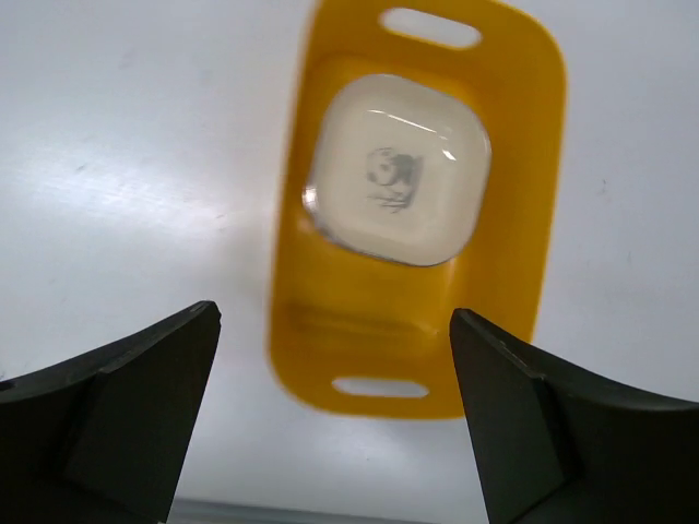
Q1. If I drew a straight line from the point at (x=622, y=359) to the point at (x=12, y=314), how long would it be?
[A] 62 cm [B] 108 cm
A1. [A]

Q2. The point at (x=622, y=359) — depth?
[A] 80 cm [B] 50 cm [C] 31 cm [D] 19 cm
A2. [B]

Q3. Depth of the point at (x=12, y=314) minus depth of the point at (x=44, y=440)?
[A] 29 cm [B] 61 cm [C] 271 cm [D] 128 cm
A3. [A]

Q4. How far away from the viewer does the point at (x=324, y=61) sit?
[A] 37 cm [B] 23 cm
A4. [A]

